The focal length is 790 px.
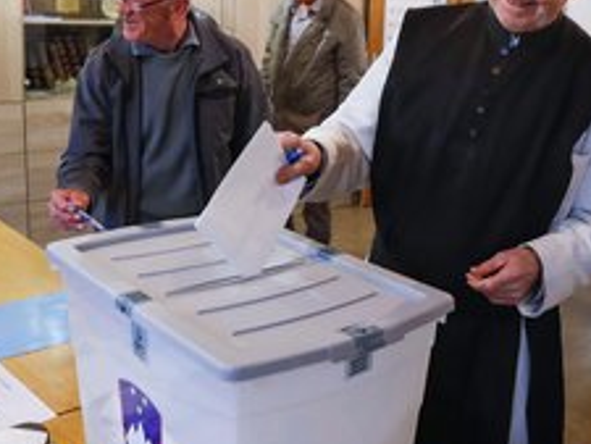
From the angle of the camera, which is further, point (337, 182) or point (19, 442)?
point (337, 182)

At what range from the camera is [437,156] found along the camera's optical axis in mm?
1542

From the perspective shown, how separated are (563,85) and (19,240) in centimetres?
158

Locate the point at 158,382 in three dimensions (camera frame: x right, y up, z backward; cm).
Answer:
(-15, -18, -94)

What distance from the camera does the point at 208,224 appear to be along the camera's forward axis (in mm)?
1065

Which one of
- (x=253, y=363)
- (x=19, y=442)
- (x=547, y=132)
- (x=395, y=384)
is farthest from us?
(x=547, y=132)

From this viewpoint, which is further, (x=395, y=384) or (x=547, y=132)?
(x=547, y=132)

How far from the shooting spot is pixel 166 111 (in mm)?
2274

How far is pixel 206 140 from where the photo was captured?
229cm

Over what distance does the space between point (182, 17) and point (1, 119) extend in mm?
2462

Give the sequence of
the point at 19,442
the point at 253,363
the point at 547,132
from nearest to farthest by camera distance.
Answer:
the point at 253,363
the point at 19,442
the point at 547,132

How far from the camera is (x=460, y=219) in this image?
1.50 m

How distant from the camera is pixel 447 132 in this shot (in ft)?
5.02

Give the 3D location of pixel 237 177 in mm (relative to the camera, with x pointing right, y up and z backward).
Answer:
(-72, 62, -1087)

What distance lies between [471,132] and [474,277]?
38cm

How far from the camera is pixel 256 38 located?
17.5ft

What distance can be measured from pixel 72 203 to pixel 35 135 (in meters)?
2.70

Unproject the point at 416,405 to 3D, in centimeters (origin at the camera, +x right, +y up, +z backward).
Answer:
(16, -23, -99)

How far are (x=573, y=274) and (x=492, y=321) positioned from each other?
7.8 inches

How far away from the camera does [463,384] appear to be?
1.52 metres

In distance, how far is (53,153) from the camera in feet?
15.2

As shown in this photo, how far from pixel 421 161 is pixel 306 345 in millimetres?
802
